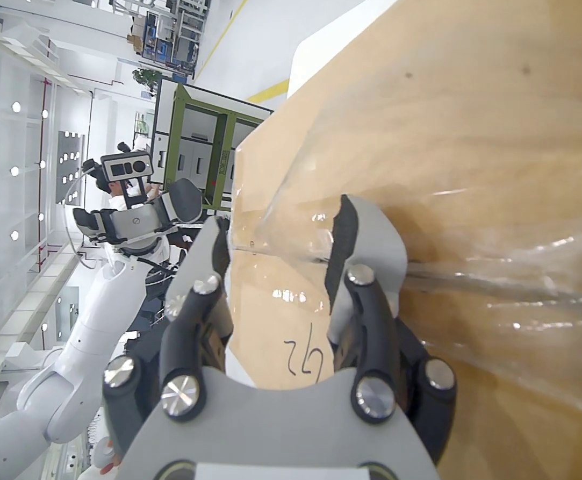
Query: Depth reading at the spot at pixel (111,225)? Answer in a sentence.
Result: It's roughly 12.5 inches from the lens.
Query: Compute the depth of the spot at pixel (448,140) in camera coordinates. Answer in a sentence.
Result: It's 3.6 inches away.
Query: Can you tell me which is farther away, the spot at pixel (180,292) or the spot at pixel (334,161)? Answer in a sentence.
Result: It's the spot at pixel (334,161).
